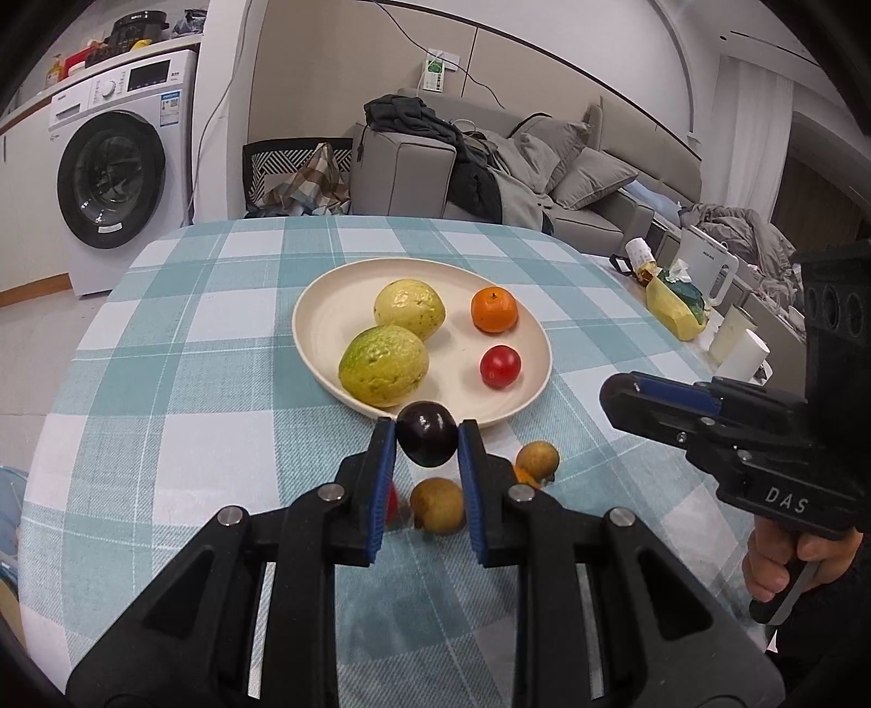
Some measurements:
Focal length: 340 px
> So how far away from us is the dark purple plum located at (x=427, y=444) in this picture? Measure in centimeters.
About 11.5 cm.
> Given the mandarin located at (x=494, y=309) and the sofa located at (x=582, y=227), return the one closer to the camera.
The mandarin.
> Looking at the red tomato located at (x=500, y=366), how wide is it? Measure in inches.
About 1.3 in.
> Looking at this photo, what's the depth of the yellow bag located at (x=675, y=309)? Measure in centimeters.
About 53.7 cm.
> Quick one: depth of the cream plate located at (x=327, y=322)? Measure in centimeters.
About 25.2 cm.
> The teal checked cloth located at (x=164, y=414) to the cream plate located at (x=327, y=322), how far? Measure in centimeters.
About 14.2 cm.
